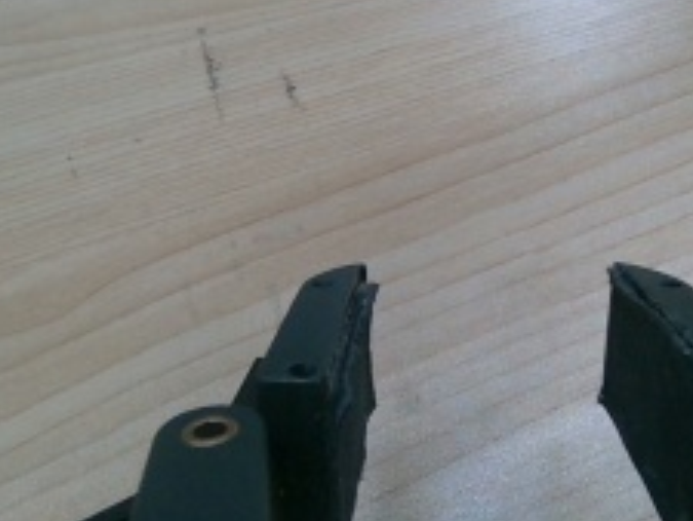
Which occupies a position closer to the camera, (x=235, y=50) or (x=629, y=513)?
(x=629, y=513)

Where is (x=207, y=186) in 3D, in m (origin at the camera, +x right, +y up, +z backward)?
(-0.036, 0.020, -0.184)

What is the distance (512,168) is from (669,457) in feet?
0.351

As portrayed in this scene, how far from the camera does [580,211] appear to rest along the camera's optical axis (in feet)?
0.531

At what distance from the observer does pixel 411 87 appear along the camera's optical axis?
0.632 ft

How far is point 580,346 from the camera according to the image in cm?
14.3

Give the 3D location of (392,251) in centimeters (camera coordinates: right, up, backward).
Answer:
(1.2, 0.2, -16.4)

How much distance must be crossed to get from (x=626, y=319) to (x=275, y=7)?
0.555 feet

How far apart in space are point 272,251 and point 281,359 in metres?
0.092

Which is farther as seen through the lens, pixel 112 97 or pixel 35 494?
pixel 112 97

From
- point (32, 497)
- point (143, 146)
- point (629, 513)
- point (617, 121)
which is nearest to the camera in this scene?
point (629, 513)

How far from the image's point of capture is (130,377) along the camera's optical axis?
0.157 meters

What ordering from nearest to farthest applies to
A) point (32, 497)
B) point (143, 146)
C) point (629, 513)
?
point (629, 513) → point (32, 497) → point (143, 146)

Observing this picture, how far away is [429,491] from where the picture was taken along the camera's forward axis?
0.132 meters

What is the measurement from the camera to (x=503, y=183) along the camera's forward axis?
0.170 m

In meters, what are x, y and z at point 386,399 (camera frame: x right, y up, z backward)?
(0.009, -0.030, -0.144)

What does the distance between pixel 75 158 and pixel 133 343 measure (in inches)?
2.55

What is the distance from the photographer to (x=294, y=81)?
0.201m

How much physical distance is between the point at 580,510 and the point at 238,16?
17.7 cm

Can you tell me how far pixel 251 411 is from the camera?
7.5cm

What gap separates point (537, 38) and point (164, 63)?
11.3 centimetres

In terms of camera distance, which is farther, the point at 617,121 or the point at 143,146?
the point at 143,146

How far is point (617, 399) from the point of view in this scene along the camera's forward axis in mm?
96
